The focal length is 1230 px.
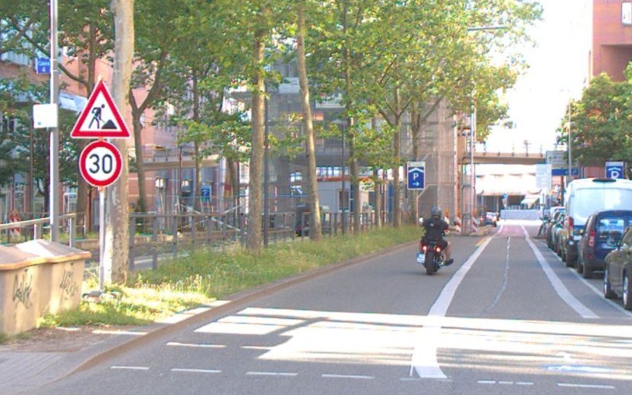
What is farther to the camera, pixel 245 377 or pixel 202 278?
pixel 202 278

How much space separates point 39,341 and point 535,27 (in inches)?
2249

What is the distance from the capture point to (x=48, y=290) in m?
14.5

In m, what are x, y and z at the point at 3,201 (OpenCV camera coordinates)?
(-19.66, 0.25, 77.42)

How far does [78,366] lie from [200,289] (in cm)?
894

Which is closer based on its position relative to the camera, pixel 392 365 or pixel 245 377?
pixel 245 377

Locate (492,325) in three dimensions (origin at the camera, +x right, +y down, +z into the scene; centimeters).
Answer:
(242, 167, 1680)

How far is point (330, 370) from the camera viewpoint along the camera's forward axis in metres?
11.7

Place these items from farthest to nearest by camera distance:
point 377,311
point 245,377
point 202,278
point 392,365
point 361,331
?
point 202,278 → point 377,311 → point 361,331 → point 392,365 → point 245,377

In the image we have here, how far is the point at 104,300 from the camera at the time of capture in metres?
16.0

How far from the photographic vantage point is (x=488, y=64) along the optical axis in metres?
75.8

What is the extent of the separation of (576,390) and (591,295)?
12.9 m

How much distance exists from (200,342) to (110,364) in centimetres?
210

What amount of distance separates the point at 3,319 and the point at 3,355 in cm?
121

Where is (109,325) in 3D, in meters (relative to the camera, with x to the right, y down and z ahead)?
(-2.48, 1.47, 14.74)

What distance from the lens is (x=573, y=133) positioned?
7693 cm

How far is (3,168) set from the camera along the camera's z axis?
77.2 meters

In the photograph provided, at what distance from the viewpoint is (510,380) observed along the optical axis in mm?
11308

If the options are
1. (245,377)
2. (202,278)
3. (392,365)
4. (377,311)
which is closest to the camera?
(245,377)

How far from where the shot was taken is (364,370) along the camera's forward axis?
11.8 m

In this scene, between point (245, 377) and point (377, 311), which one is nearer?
point (245, 377)

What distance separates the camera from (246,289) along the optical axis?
21.4 m

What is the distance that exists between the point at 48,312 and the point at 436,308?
7.05 m
